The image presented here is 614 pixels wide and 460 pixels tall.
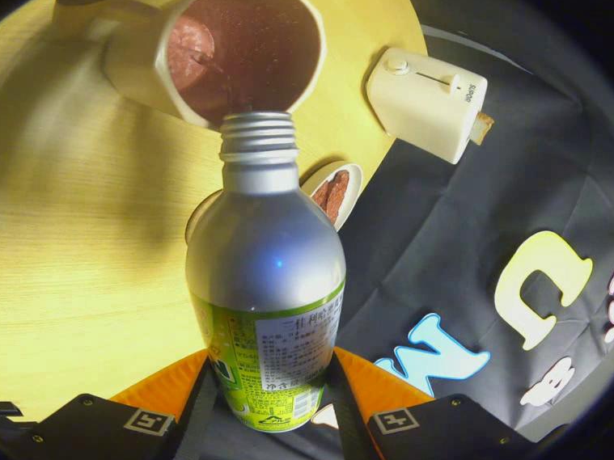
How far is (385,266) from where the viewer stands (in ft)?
2.089

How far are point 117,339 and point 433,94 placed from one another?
575 millimetres

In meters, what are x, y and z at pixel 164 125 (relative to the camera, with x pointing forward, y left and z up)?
(0.185, 0.116, 0.104)

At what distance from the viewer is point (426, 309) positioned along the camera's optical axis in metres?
0.590

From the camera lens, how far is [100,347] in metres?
0.238

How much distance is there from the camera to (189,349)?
420mm

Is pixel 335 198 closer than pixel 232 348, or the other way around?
pixel 232 348

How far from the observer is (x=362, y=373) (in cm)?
10.5

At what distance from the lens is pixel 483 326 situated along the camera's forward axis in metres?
0.530

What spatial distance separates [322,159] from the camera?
0.400 m

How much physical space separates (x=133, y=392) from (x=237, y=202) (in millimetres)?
100

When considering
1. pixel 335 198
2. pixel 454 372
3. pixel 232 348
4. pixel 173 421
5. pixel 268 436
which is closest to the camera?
pixel 173 421

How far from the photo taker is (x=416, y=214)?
2.042 feet

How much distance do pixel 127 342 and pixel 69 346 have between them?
95 mm

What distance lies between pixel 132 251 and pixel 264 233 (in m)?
0.220

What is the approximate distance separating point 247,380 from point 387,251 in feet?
1.936

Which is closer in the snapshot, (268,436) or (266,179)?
(266,179)

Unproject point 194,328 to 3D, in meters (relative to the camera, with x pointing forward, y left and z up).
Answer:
(0.396, 0.190, -0.195)

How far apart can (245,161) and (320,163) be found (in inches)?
13.29

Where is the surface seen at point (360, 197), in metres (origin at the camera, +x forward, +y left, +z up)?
(0.671, -0.139, 0.096)

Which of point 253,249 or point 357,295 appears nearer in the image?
point 253,249

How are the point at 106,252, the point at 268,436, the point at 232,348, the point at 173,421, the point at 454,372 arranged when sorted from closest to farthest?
the point at 173,421
the point at 232,348
the point at 106,252
the point at 454,372
the point at 268,436

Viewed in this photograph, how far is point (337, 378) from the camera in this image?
10.8cm
